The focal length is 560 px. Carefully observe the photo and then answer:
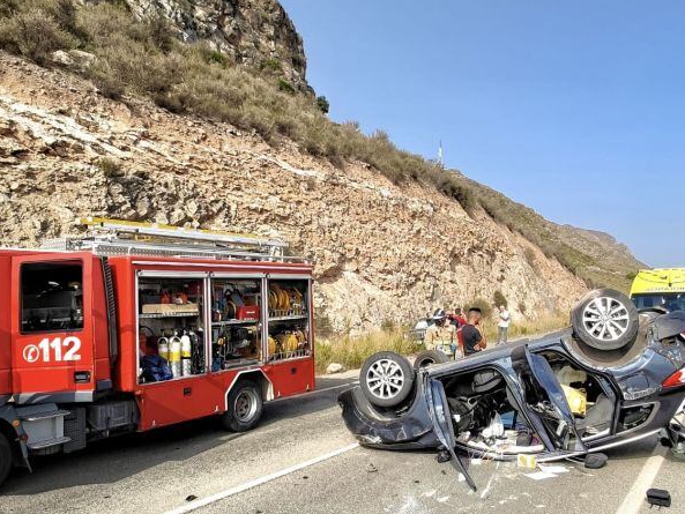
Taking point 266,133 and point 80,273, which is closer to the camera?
point 80,273

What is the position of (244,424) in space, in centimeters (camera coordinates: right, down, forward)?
(-144, 245, 821)

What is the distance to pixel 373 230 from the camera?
69.1 ft

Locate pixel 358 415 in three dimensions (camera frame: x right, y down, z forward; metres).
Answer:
(0.20, 1.96, 6.97)

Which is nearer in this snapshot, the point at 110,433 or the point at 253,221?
the point at 110,433

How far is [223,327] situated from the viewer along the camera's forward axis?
8.15m

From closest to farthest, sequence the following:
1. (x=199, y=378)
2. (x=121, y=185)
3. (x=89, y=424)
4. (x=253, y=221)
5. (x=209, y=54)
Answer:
(x=89, y=424), (x=199, y=378), (x=121, y=185), (x=253, y=221), (x=209, y=54)

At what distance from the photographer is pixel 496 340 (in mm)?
22099

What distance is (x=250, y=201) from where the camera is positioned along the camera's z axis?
17044 millimetres

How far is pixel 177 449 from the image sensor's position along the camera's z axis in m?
7.19

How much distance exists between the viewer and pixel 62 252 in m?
6.31

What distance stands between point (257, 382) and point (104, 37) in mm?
14457

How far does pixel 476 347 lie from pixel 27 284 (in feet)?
23.1

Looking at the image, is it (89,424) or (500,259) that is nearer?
(89,424)

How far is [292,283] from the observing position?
9.68 meters

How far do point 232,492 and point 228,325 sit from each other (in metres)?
3.14

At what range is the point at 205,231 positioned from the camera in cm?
816

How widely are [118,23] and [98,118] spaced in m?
6.53

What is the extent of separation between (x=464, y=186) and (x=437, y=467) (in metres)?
25.9

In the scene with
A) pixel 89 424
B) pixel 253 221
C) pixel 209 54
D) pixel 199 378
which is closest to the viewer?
pixel 89 424

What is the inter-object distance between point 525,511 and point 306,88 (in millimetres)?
35160

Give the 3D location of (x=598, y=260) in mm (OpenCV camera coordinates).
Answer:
(35670, 522, 79192)

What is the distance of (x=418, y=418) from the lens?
652cm
